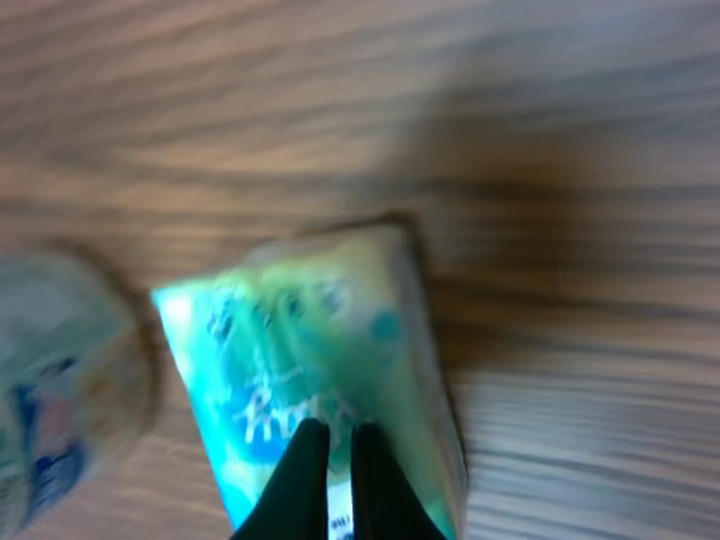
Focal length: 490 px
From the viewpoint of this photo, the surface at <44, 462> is ten centimetres away.
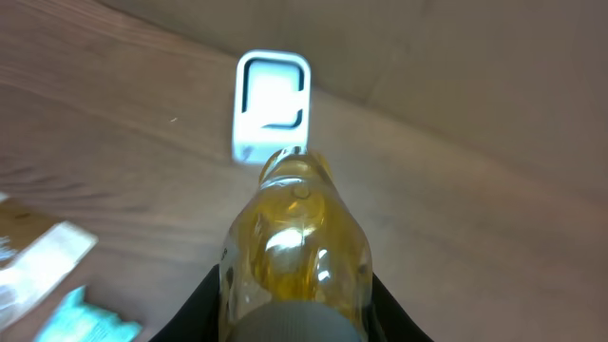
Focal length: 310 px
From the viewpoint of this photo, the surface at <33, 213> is thirty-four centimetres away.
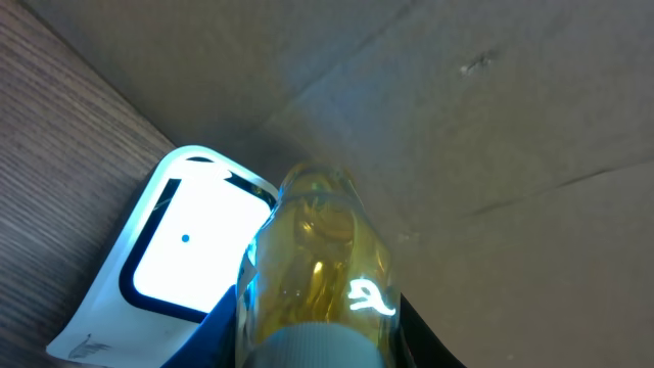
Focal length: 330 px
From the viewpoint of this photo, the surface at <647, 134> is seventeen centimetres away.
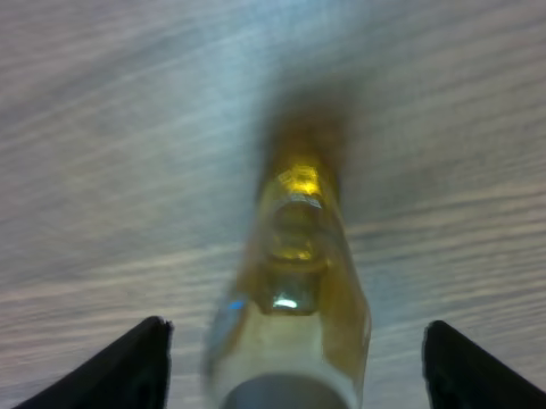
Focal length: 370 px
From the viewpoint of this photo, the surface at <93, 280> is twenty-four centimetres away.
